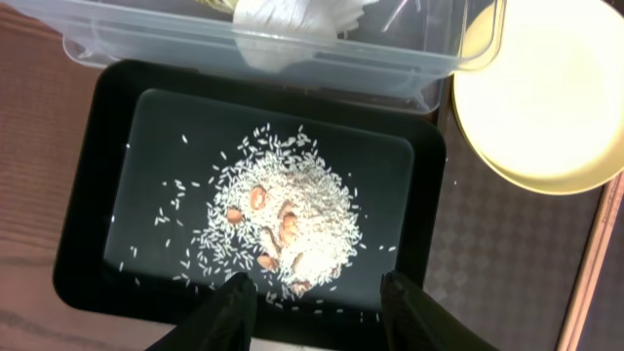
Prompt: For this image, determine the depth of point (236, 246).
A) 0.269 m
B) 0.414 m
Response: A)

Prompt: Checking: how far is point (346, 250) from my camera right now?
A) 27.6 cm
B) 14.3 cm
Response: A)

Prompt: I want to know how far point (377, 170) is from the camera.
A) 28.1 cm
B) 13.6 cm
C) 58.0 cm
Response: A)

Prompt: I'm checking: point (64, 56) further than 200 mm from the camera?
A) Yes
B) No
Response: A)

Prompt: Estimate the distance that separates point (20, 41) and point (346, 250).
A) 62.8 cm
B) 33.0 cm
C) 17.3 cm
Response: B)

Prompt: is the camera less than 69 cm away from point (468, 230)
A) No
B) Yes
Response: B)

